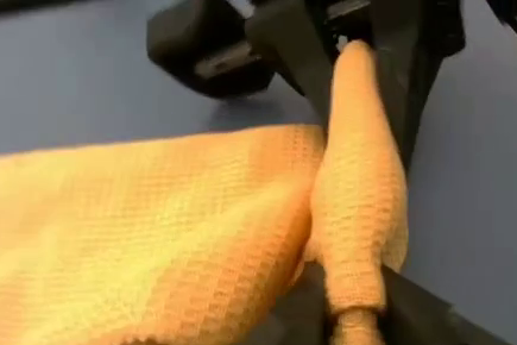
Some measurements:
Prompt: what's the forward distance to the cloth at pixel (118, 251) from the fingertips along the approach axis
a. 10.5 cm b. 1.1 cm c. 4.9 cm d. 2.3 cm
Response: c.

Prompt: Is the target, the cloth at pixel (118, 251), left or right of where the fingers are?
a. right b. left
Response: b.

